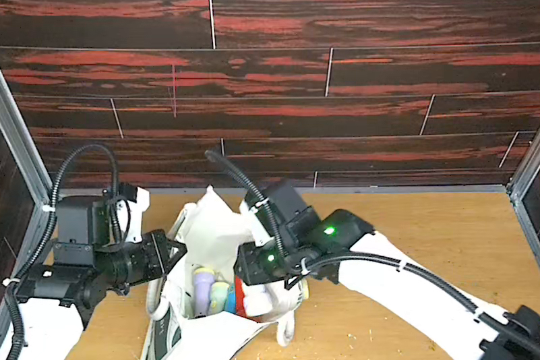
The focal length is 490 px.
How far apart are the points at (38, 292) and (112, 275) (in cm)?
11.7
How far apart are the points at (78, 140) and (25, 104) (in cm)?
12.6
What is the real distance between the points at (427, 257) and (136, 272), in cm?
68.2
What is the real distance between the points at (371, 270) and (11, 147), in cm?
90.7
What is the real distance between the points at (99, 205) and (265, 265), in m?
0.24
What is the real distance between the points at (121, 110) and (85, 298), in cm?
60.5
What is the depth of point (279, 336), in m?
0.81
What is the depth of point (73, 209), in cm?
59.3
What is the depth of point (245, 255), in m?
0.73
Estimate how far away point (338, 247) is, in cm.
58.0
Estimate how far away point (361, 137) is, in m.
1.12
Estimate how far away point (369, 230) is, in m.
0.60
